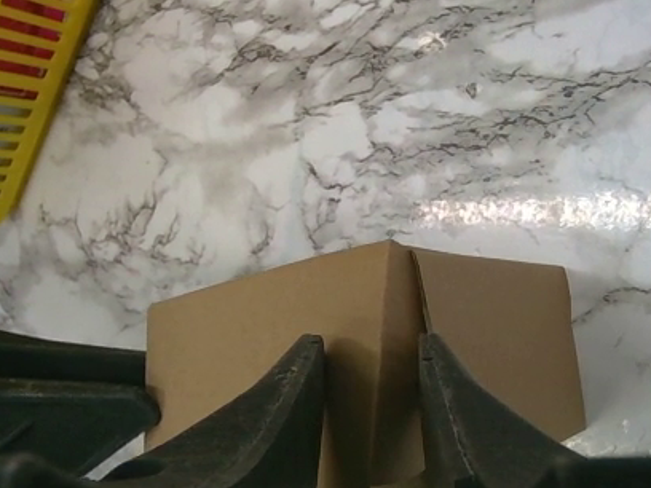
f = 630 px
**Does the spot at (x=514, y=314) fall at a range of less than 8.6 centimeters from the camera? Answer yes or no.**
no

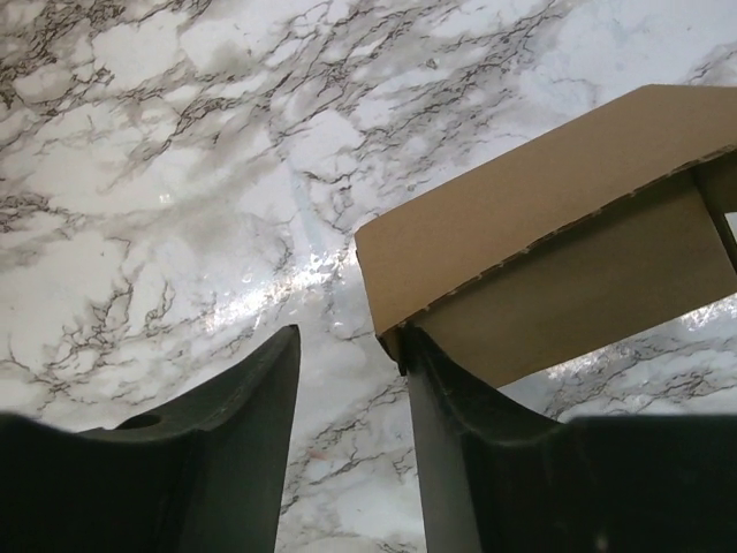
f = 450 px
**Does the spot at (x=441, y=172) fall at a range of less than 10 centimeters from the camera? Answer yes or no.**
no

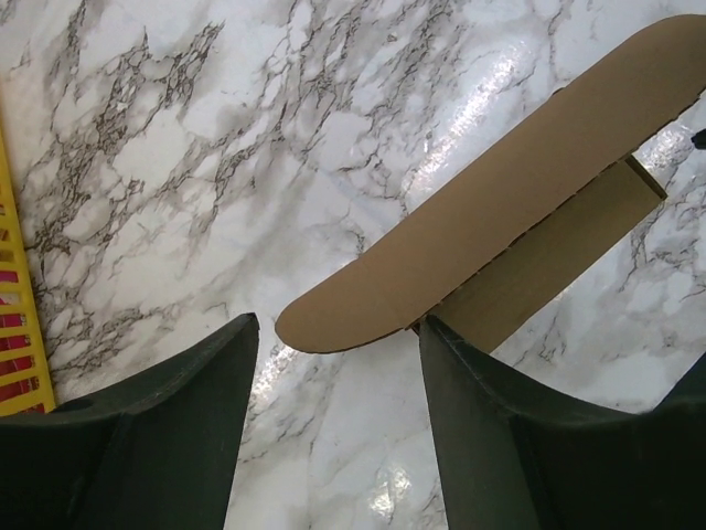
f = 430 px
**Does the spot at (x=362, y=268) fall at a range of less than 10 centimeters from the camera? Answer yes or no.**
no

